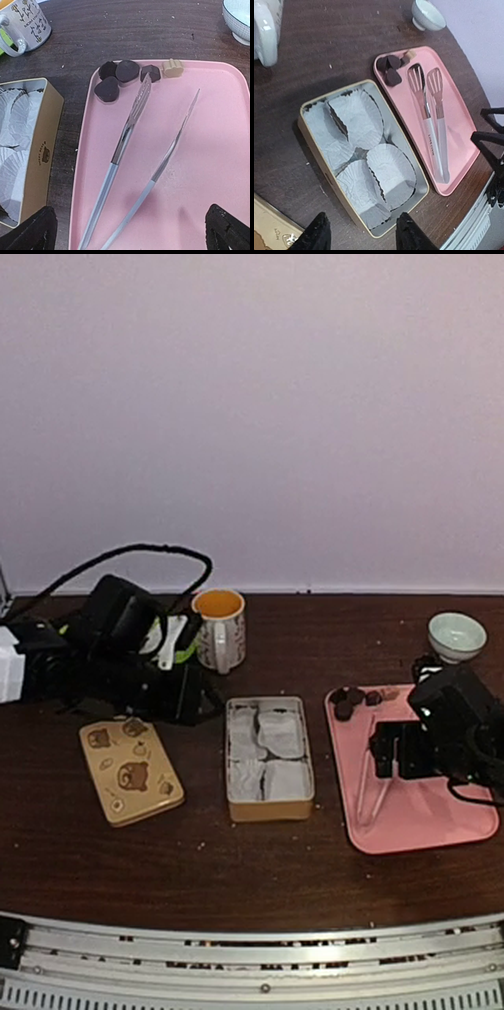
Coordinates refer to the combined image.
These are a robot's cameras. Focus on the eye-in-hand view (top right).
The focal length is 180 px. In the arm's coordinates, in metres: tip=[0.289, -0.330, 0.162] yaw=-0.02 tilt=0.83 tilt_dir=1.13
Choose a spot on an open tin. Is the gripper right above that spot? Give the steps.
Open tin: pixel (313, 140)
Spot straight below the gripper: (318, 199)
Error right in the image: about -0.016 m
Error up in the image: about 0.072 m
Image right, in the arm's axes = (cos(yaw), sin(yaw)) = (cos(-0.02), sin(-0.02)) = (1.000, -0.020)
Image up, in the arm's axes = (-sin(yaw), cos(yaw)) = (0.020, 1.000)
Move = error right * image right + error up * image up = -0.016 * (1.000, -0.020) + 0.072 * (0.020, 1.000) = (-0.015, 0.072) m
Target = tip + move = (0.289, -0.330) + (-0.015, 0.072) = (0.274, -0.258) m
Length of the move = sqrt((-0.015)^2 + 0.072^2) = 0.074 m
Lined up (within 0.02 m)? 0.074 >= 0.02, so no
